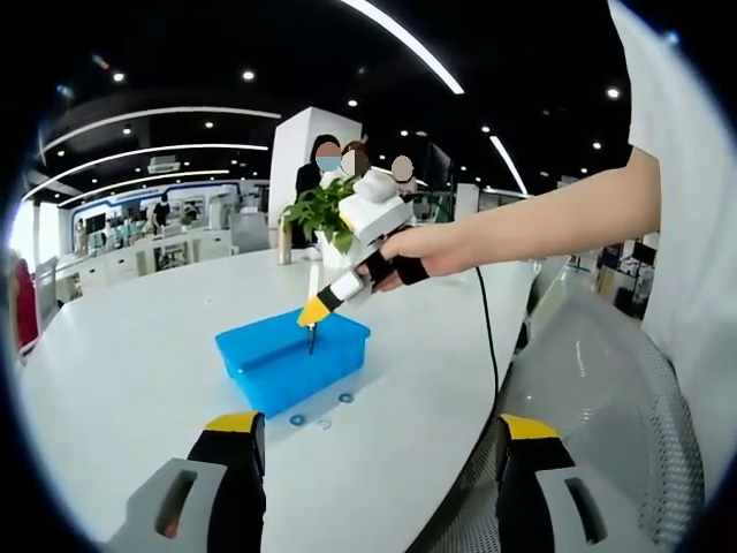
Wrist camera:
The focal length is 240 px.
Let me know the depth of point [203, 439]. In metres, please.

0.065

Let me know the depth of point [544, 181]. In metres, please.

3.739

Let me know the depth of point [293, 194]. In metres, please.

2.817

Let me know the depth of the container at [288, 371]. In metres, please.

0.216

